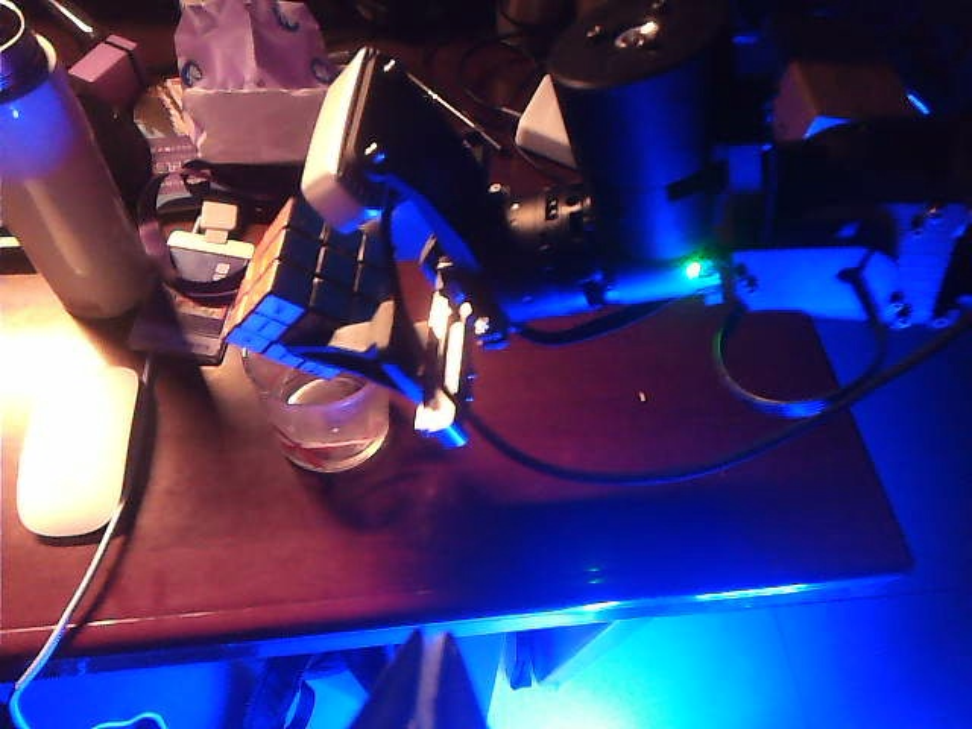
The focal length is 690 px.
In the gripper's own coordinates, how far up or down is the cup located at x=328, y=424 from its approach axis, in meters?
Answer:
Down: 0.142 m
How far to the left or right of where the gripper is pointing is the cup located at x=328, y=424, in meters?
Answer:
Left: 0.091 m
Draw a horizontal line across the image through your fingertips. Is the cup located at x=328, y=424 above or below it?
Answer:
Above
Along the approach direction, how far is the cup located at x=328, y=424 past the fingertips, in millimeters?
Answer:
About 264 mm
